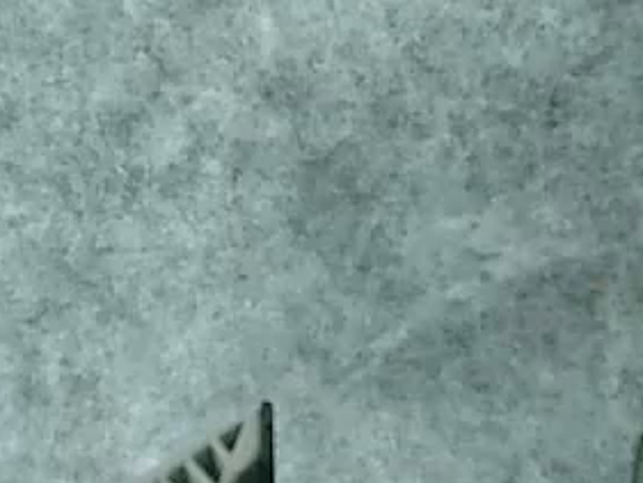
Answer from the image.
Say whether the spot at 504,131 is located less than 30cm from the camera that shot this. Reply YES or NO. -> YES
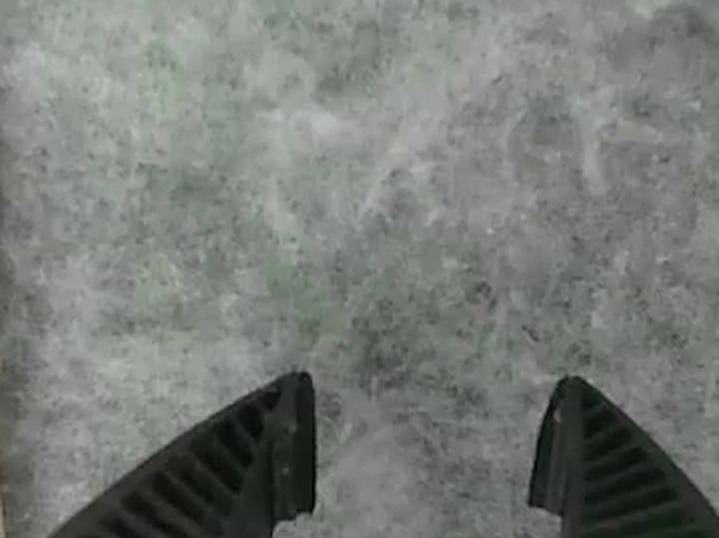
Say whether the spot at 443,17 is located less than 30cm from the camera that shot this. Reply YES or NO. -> YES
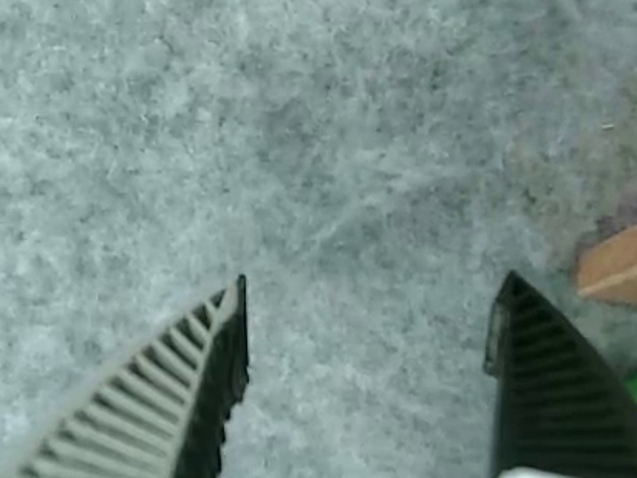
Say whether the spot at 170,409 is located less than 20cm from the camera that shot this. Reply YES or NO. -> YES
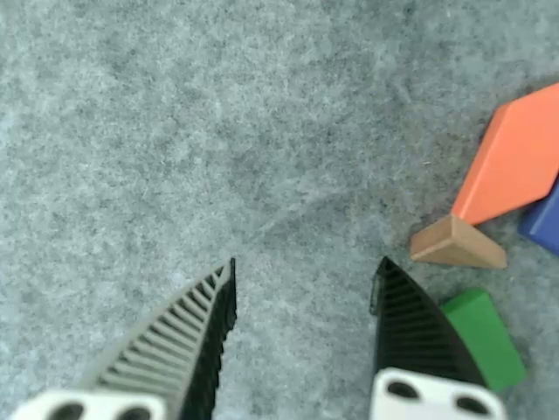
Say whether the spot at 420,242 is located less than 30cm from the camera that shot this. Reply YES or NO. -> YES
